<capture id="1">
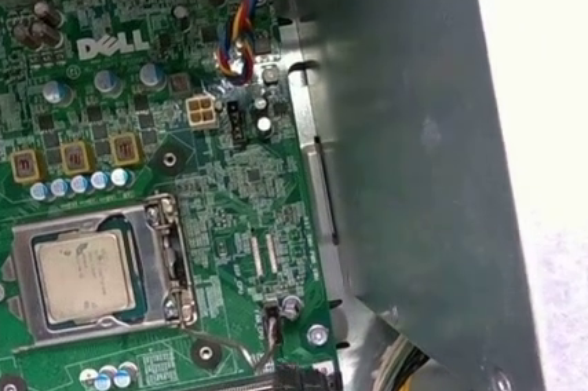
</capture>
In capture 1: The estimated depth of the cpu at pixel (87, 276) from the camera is 19.9 cm.
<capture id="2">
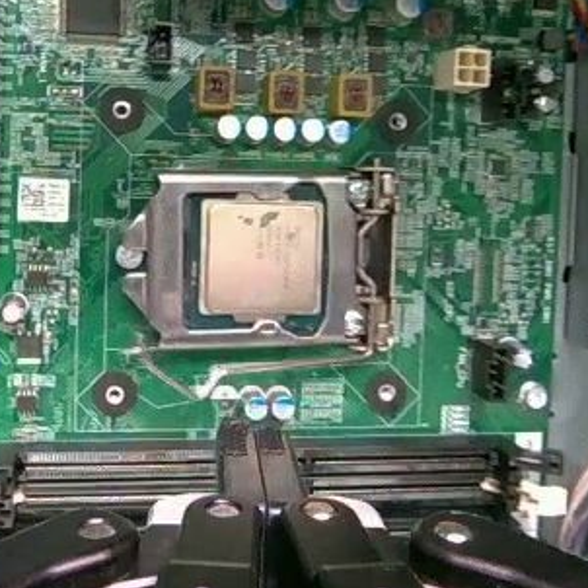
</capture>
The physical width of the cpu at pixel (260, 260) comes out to 3.2 cm.
